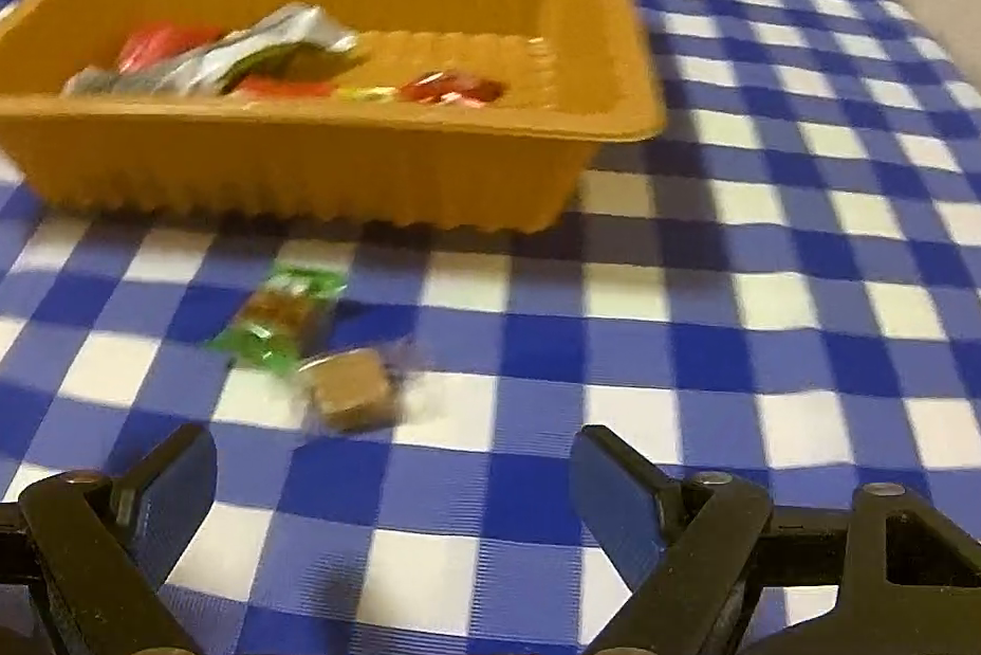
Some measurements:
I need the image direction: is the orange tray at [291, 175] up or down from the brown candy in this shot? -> up
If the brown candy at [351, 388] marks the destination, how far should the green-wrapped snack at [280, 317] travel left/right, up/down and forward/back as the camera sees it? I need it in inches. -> 0.9 inches right, then 0.7 inches down, then 0.9 inches back
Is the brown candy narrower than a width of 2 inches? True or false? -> true
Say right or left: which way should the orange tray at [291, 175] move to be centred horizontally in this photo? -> right
